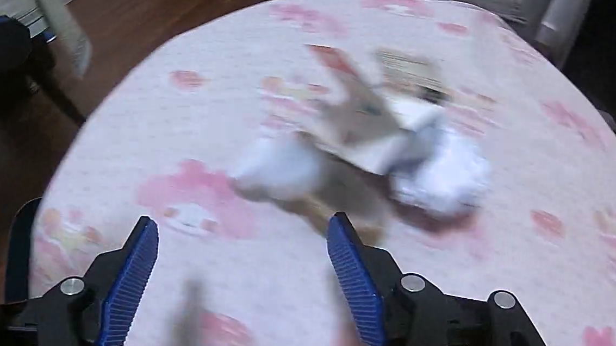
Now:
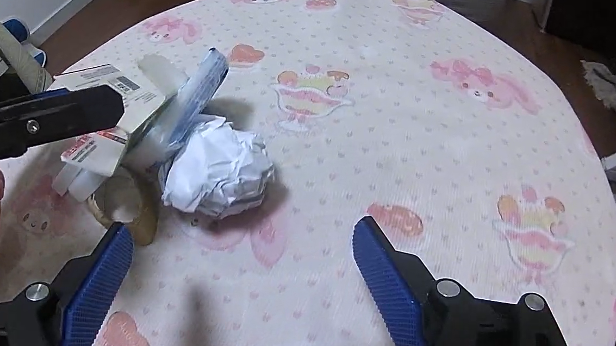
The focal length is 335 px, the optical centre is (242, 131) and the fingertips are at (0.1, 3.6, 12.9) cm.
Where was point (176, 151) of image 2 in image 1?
[430, 153]
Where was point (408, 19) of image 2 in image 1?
[516, 59]
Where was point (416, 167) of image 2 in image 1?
[549, 184]
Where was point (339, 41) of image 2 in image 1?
[476, 68]
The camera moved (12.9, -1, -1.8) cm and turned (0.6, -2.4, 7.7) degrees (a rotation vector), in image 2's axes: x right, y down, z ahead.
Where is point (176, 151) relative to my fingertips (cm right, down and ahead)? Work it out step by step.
Same point in image 1: (430, 153)
Lens distortion: too large to triangulate
Depth by eye ≈ 16.0 cm
Right of the camera = (x - centre x) × depth / focal length = (176 - 242) × 16.0 / 335 = -3.2 cm
Down from the camera = (y - centre y) × depth / focal length = (151 - 131) × 16.0 / 335 = 1.0 cm
From the fingertips = (right, down, depth) - fingertips = (-3.2, 1.0, 16.0) - (0.1, 3.6, 12.9) = (-3.3, -2.6, 3.1) cm
If I closed now, would that point be between the fingertips? no
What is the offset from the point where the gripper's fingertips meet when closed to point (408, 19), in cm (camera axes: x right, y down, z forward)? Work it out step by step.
Same point in image 1: (516, 59)
Lens distortion: too large to triangulate
Depth by eye ≈ 24.8 cm
Right of the camera ≈ 14.1 cm
Down from the camera ≈ -9.6 cm
From the fingertips = (right, down, depth) - fingertips = (14.1, -9.6, 24.8) - (0.1, 3.6, 12.9) = (14.0, -13.2, 11.9) cm
If I closed now, would that point be between the fingertips? no
